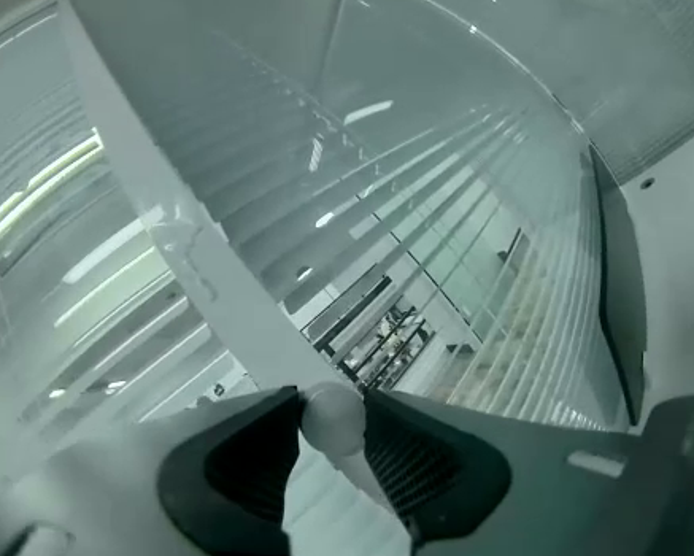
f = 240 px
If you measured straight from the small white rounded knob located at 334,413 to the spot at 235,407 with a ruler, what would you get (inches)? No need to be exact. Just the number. 2
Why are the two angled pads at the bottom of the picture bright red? They aren't red; the two angled pads at the bottom are black.
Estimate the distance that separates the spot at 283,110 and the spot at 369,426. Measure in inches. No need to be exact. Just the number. 11
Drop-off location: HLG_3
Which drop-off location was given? HLG_3
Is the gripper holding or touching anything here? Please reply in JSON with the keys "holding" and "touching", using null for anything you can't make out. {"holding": null, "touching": null}
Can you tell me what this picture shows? A tilted, greenish wide-angle view from a gripper's camera looks through a clear, ribbed, curved surface with a pale bar across it, with bright lights and a blurry cluttered area beyond.
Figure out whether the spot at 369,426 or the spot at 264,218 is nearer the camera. spot at 369,426
